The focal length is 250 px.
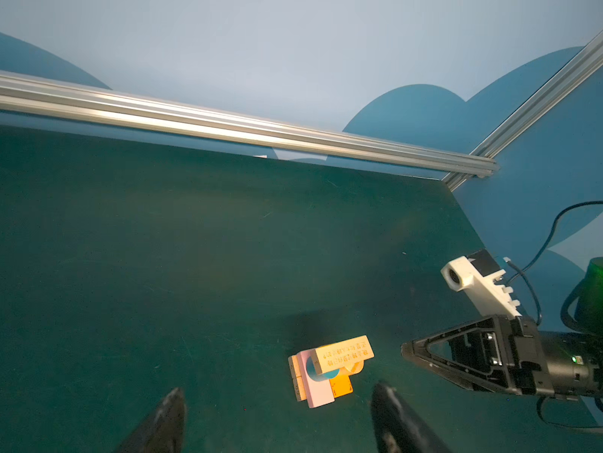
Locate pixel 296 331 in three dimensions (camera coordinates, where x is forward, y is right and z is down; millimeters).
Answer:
(352, -8, 140)

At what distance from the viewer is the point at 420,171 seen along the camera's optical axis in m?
0.71

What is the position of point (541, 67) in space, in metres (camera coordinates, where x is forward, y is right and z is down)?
(0.576, 0.473, -0.294)

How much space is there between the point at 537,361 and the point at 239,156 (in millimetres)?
478

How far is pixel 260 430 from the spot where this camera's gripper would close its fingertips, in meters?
0.24

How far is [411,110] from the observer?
55.9cm

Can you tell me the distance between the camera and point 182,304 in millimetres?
308

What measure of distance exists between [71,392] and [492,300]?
1.473 ft

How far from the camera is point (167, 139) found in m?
0.43

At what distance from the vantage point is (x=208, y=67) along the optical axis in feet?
1.27

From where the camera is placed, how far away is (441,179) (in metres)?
0.76

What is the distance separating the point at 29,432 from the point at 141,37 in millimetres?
432

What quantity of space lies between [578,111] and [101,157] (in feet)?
2.96

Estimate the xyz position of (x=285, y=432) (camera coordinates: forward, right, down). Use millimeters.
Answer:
(281, -19, 225)

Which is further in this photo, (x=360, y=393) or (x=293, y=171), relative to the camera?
(x=293, y=171)

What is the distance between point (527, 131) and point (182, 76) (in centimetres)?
75.6

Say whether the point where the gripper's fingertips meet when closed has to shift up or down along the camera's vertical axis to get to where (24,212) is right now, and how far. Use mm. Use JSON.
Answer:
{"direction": "up", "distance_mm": 75}

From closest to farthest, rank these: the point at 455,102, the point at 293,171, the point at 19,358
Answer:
the point at 19,358
the point at 293,171
the point at 455,102

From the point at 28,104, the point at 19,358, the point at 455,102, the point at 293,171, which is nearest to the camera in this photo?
the point at 19,358

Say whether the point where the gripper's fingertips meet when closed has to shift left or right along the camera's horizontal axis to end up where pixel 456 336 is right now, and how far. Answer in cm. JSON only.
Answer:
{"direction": "right", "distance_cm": 16.6}

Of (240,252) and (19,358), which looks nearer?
(19,358)

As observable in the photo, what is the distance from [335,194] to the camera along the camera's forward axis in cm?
54.1

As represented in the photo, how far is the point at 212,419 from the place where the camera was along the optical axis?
0.846 ft

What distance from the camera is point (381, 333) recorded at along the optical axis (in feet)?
1.34

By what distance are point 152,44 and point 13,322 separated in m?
0.35

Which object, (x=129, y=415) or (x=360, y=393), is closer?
(x=129, y=415)

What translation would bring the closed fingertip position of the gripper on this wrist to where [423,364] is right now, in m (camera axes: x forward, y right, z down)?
(0.174, 0.134, 0.075)
